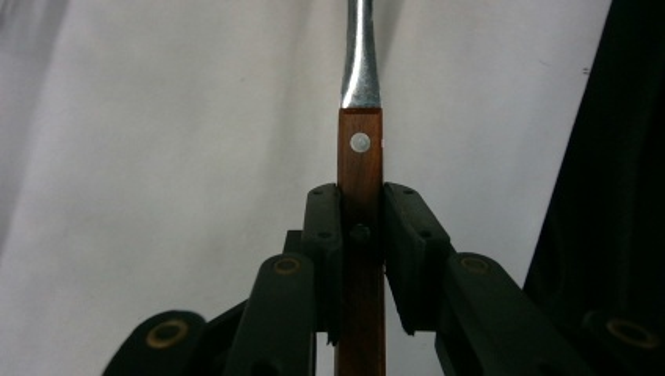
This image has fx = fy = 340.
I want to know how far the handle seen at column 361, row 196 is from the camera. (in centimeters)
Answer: The handle seen at column 361, row 196 sits about 8.8 centimeters away.
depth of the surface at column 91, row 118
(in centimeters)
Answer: Maybe 13.9 centimeters.
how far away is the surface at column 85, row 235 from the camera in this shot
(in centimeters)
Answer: Maybe 13.9 centimeters.
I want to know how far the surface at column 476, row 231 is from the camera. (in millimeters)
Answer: Estimated at 149 millimeters.
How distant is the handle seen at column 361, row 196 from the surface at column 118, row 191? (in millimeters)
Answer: Just about 109 millimeters.
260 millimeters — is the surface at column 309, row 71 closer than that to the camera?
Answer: yes
